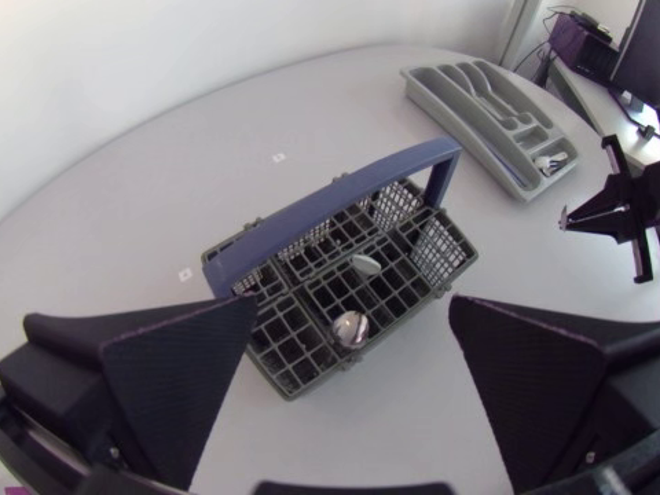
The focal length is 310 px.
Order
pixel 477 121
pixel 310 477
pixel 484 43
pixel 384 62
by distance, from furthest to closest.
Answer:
pixel 484 43
pixel 384 62
pixel 477 121
pixel 310 477

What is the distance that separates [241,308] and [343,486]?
0.989 ft

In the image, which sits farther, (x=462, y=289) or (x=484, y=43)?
(x=484, y=43)

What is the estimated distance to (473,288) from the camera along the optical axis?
0.386 meters

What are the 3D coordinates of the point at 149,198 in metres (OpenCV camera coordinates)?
(-0.291, -0.072, 0.436)

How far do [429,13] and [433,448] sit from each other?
1.050 m

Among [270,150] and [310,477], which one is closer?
[310,477]

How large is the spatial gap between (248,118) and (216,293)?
18.15 inches

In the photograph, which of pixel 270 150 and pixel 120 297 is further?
pixel 270 150

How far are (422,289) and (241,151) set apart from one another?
37.6cm

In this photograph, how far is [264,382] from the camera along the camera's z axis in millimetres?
324

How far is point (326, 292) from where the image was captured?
25.5 cm

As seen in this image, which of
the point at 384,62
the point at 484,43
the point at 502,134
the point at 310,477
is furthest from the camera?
the point at 484,43

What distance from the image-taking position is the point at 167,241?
1.323ft

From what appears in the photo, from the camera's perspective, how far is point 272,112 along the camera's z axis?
0.541 meters

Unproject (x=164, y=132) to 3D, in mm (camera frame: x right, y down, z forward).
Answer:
(-323, -213, 511)

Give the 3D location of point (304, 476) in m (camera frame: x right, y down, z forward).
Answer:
(-0.033, 0.251, 0.273)

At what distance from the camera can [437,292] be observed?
25.5 cm

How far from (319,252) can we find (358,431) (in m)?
0.205

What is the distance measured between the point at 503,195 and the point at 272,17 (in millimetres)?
582

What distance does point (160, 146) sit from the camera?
0.492 metres

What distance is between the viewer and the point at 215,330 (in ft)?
0.255

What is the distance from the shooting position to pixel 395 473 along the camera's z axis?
27.5 cm
